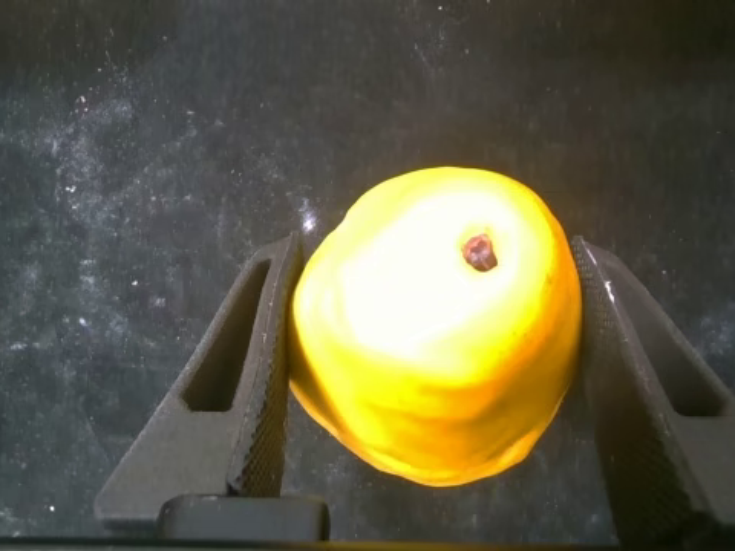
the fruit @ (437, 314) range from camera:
9 centimeters.
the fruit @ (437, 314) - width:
6 centimeters.
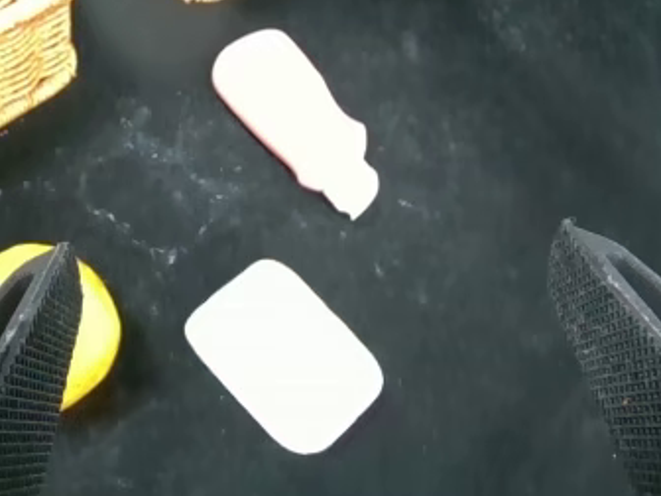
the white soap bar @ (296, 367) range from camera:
30 centimeters.
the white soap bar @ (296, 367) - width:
9 centimeters.
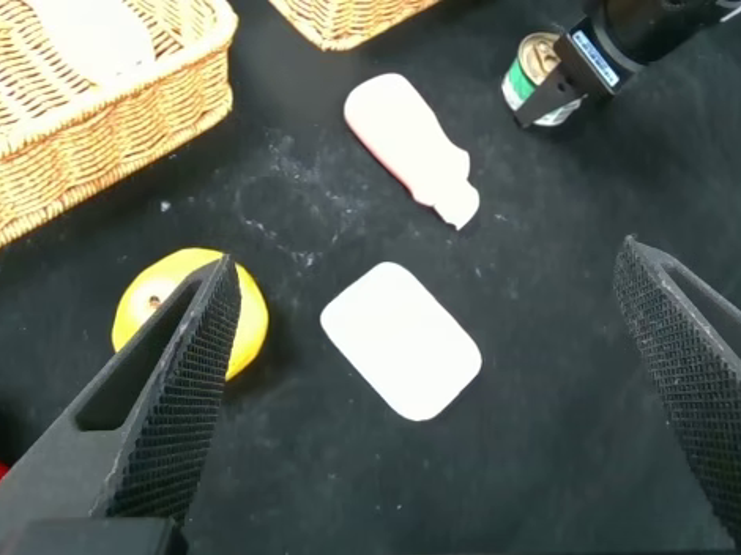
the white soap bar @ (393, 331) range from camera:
29 centimeters.
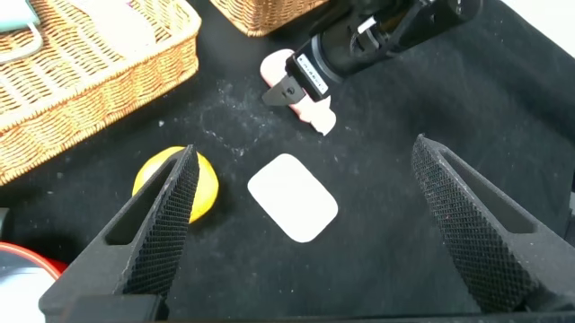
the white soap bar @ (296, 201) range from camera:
30 centimeters.
